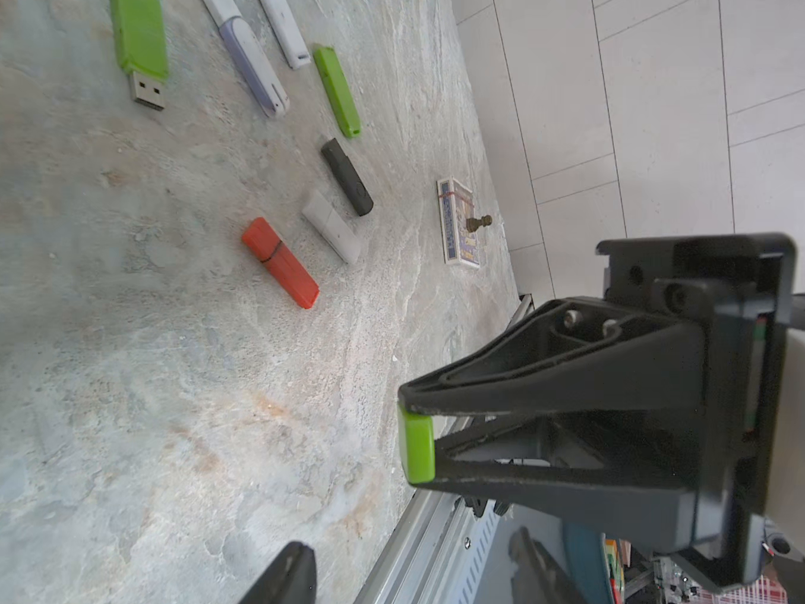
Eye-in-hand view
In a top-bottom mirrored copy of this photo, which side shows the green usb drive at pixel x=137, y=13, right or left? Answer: left
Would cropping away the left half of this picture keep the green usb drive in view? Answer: no
